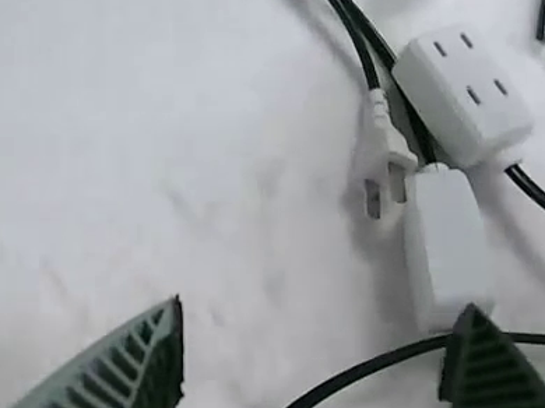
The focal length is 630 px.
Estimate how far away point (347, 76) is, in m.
0.225
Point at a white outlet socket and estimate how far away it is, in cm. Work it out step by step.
Position in the image: (463, 97)
Edge pixels: (424, 35), (500, 151)
Span in pixels = sqrt((500 - 424)^2 + (151 - 35)^2) = 139 px
Actual span: about 4.5 cm
Distance = focal length * actual span / span in pixels = 630 * 4.5 / 139 = 20.4 cm
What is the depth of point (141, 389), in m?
0.103
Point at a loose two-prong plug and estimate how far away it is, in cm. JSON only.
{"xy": [382, 154], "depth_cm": 21.0}
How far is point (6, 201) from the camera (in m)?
0.225
